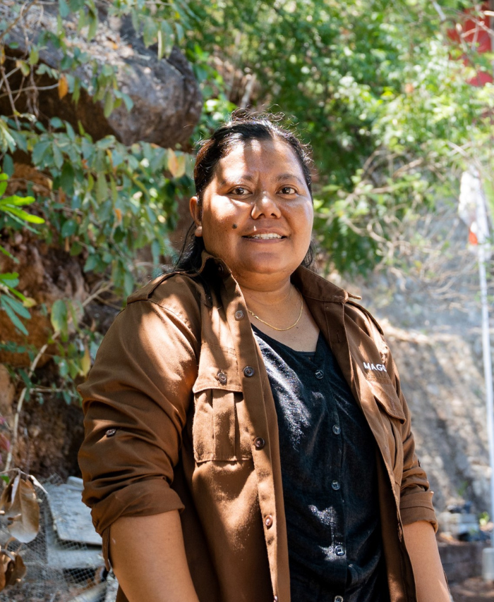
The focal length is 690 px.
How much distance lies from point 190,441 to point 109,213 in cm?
196

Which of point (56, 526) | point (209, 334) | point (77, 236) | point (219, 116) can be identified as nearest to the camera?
point (209, 334)

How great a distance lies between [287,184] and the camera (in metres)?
1.72

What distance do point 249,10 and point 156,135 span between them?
2403mm

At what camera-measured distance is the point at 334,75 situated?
6406 millimetres

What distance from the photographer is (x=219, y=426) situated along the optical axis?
140 centimetres

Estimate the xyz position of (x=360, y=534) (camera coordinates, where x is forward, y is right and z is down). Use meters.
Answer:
(1.50, 0.25, 0.51)

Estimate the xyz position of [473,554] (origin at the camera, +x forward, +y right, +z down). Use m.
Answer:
(6.68, 2.19, 2.45)

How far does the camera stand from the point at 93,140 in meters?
4.04

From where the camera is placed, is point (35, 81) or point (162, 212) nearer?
point (35, 81)

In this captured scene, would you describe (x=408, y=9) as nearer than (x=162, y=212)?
No

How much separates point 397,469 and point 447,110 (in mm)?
5184

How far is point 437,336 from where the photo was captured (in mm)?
8727

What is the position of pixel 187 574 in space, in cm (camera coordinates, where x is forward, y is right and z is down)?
(131, -11, 52)

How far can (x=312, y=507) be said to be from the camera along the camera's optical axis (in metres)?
1.44

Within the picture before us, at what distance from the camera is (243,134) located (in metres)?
1.79

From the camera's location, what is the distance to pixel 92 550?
2.98 meters

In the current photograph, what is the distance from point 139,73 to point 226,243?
2.86 meters

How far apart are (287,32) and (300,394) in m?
5.59

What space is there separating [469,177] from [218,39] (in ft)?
8.85

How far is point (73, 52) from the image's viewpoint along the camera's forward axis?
3227mm

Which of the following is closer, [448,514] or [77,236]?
[77,236]

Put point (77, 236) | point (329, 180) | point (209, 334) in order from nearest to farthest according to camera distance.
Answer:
point (209, 334)
point (77, 236)
point (329, 180)
